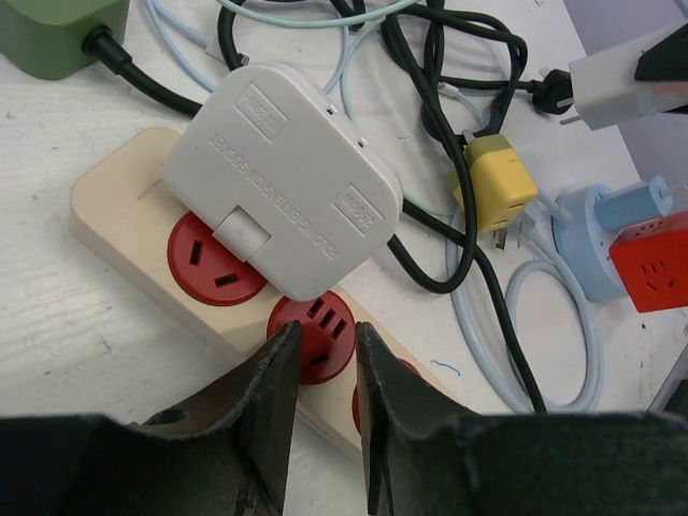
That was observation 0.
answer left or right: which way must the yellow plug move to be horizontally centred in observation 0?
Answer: left
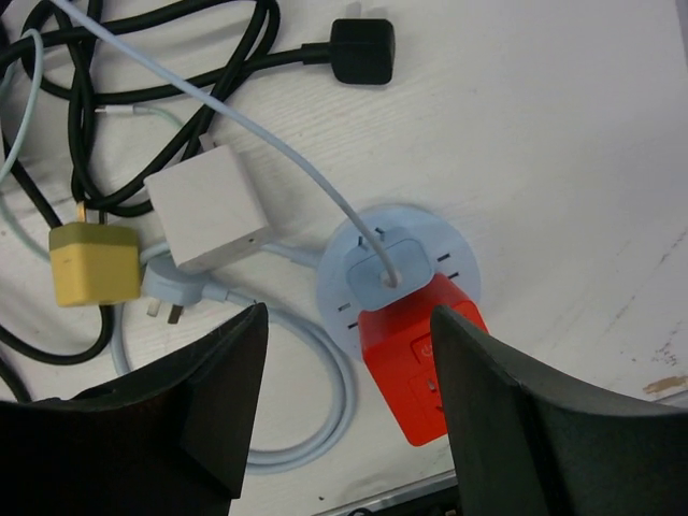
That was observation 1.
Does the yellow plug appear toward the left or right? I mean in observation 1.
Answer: left
